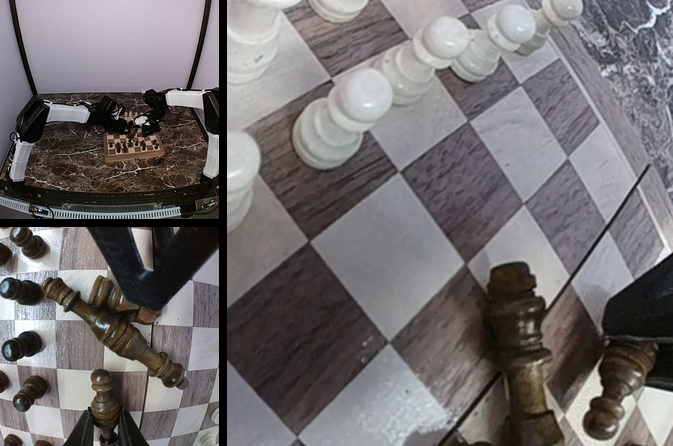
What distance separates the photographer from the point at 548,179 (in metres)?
0.155

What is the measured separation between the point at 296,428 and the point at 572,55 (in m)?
0.163

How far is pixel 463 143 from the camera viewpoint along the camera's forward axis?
0.137m

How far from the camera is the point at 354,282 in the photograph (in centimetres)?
10.8

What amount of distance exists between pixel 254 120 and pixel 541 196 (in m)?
0.089

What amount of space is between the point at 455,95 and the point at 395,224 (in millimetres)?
46

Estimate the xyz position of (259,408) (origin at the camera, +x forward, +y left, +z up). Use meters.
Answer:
(0.089, 0.039, -0.038)

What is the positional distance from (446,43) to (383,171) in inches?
1.38

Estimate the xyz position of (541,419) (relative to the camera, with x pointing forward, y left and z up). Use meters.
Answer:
(0.113, -0.023, -0.049)

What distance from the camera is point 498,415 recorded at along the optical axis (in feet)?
0.405

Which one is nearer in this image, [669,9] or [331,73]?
[331,73]

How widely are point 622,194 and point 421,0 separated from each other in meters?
0.103

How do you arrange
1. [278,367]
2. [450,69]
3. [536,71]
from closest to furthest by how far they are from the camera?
[278,367]
[450,69]
[536,71]

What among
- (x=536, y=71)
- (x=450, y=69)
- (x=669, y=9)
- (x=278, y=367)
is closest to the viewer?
(x=278, y=367)

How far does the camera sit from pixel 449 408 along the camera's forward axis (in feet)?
0.378

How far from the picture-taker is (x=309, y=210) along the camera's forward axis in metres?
0.106

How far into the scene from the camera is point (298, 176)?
0.106 m

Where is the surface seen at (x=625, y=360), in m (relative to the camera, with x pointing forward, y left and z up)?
(0.134, -0.053, -0.040)

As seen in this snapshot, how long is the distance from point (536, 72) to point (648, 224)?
0.076 m

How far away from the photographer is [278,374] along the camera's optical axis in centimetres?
9.3

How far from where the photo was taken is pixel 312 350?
0.099 meters

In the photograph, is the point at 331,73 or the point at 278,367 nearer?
the point at 278,367

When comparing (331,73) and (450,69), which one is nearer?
(331,73)
